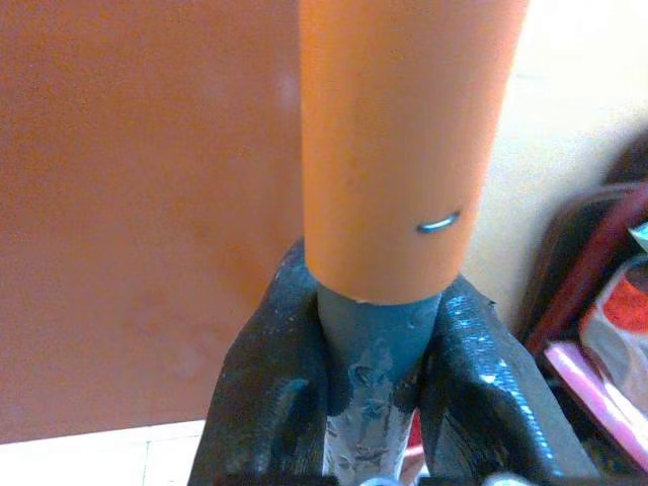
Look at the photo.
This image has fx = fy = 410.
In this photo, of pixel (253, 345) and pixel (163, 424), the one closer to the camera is pixel (253, 345).
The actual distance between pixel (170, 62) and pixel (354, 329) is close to fifty-four centimetres.
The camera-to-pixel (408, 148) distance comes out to five centimetres.
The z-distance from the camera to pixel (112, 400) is eighty-one centimetres.
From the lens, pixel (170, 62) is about fifty centimetres away.
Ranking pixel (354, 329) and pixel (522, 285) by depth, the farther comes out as pixel (522, 285).
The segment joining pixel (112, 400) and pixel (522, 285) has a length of eighty-nine centimetres.
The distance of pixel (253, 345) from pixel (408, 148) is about four centimetres.
